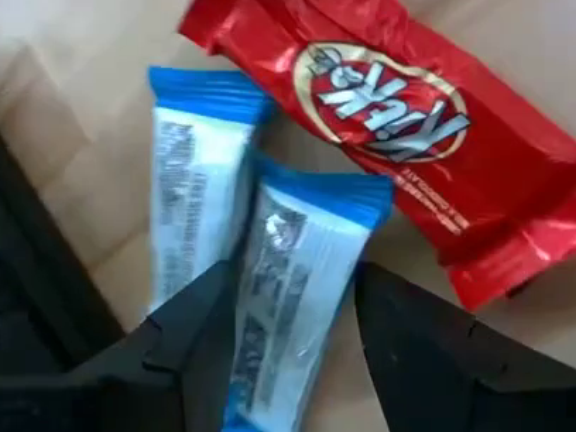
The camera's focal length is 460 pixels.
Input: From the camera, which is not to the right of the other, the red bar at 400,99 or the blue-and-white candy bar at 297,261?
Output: The blue-and-white candy bar.
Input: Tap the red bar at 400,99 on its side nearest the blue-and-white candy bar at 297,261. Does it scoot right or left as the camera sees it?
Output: Right.
